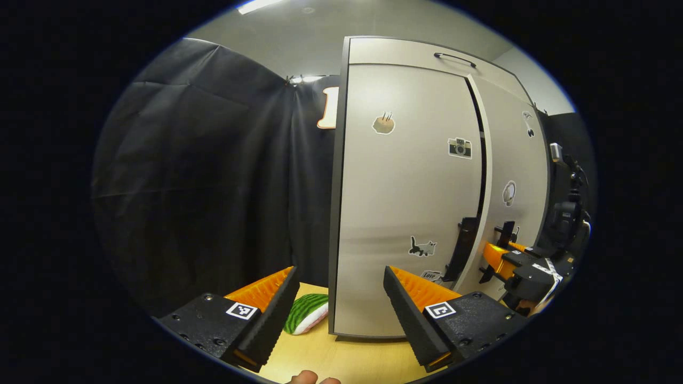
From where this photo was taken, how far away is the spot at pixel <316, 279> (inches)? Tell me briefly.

Around 39.4 inches.

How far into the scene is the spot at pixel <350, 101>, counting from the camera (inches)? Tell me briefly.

That's 10.4 inches.

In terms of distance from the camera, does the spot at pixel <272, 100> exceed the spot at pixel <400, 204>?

yes

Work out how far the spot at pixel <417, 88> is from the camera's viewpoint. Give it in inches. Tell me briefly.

I'd estimate 9.3 inches.

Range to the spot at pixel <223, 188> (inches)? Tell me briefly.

It's roughly 20.7 inches from the lens.

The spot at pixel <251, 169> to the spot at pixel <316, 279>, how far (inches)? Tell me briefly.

About 34.0 inches.

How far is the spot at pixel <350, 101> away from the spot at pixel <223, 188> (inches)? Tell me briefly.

Looks like 21.6 inches.

